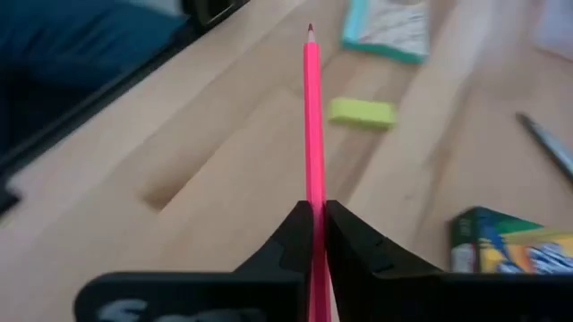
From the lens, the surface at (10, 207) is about 17.1 cm away.
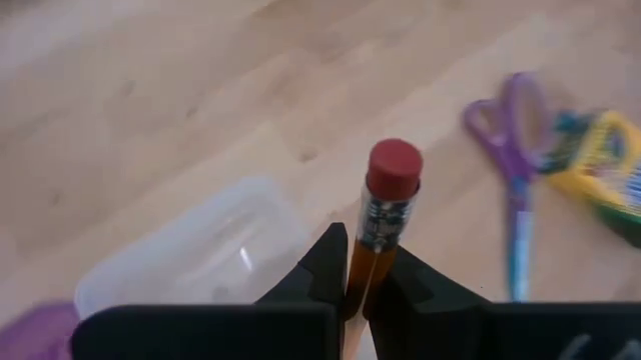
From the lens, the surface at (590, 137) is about 26.2 cm away.
